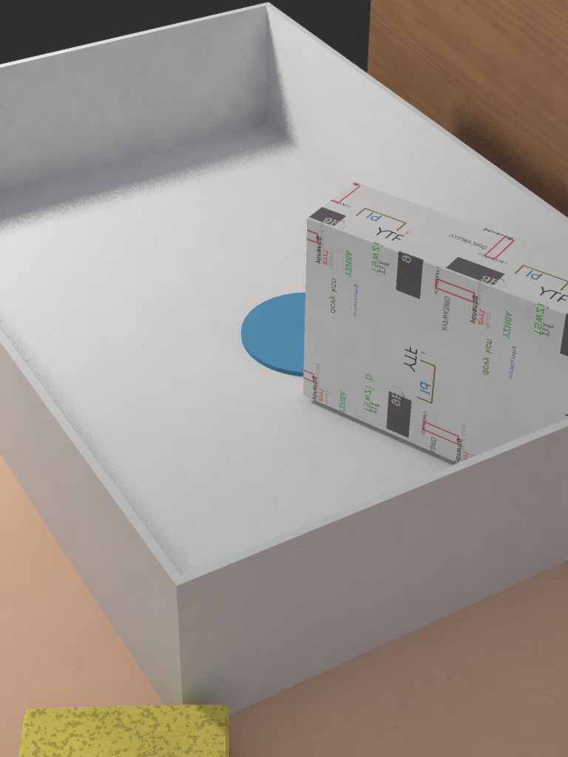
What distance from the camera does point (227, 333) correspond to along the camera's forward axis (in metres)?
1.102

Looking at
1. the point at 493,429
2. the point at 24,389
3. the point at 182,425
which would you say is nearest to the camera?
the point at 24,389

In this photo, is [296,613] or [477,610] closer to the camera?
[296,613]

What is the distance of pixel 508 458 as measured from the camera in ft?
2.703

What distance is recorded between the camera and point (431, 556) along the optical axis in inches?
32.97

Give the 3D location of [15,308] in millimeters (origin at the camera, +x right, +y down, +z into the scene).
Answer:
(-209, -54, 1125)

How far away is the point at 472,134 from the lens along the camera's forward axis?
1.399m

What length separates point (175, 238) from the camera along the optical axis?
47.49 inches

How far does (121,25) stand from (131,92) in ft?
6.410

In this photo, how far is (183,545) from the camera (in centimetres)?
92.2

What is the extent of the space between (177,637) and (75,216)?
1.829 feet

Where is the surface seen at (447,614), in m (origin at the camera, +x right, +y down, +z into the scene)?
(0.100, 0.144, 0.881)

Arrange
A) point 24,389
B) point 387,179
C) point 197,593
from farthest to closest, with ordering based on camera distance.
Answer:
1. point 387,179
2. point 24,389
3. point 197,593

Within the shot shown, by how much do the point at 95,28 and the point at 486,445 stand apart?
238.0cm

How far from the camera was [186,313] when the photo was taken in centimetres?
112.2

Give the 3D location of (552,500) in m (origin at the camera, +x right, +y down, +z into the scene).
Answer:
(0.162, 0.074, 0.872)

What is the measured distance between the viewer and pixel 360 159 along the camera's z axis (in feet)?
4.046

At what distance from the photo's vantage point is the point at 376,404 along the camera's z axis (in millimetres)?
996

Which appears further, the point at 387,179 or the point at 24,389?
the point at 387,179

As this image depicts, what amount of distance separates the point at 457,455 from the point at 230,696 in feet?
0.837

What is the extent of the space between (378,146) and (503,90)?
0.621ft

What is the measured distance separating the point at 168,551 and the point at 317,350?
18.3 centimetres

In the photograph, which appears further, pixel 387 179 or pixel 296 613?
pixel 387 179
